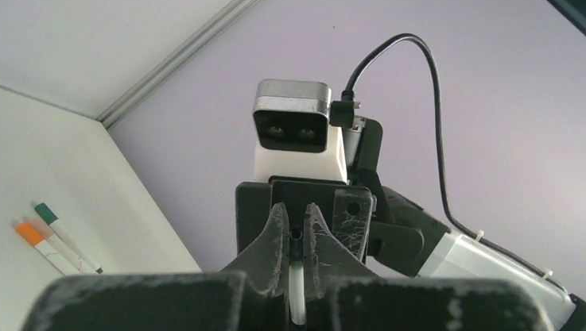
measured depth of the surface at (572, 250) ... 652 mm
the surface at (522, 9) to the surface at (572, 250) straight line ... 514 mm
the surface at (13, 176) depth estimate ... 465 mm
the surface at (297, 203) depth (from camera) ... 201 mm
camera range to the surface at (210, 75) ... 826 mm
